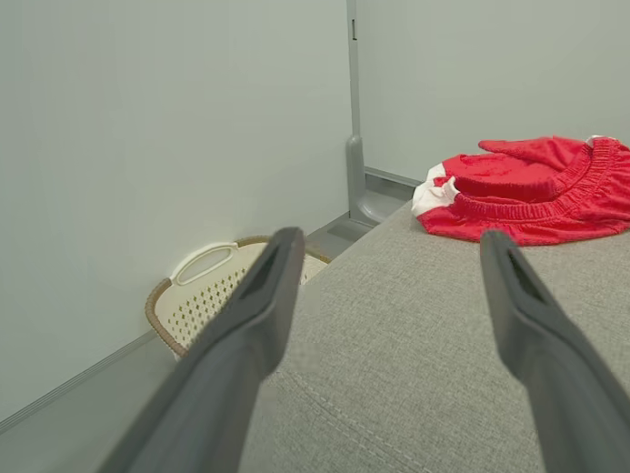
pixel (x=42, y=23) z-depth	48 centimeters
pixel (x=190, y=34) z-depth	59 centimeters
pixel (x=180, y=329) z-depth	69 centimeters
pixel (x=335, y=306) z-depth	32 centimeters
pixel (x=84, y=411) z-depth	64 centimeters
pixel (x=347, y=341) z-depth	29 centimeters
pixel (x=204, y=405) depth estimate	7 centimeters
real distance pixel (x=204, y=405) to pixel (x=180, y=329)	66 centimeters
